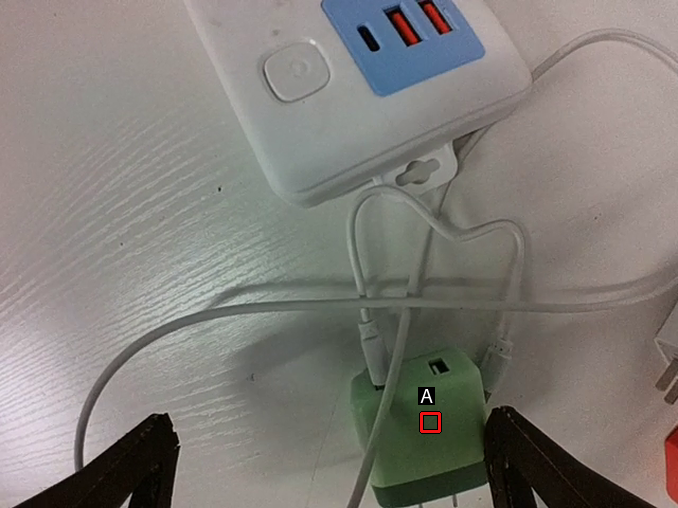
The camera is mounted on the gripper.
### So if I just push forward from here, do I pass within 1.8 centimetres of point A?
no

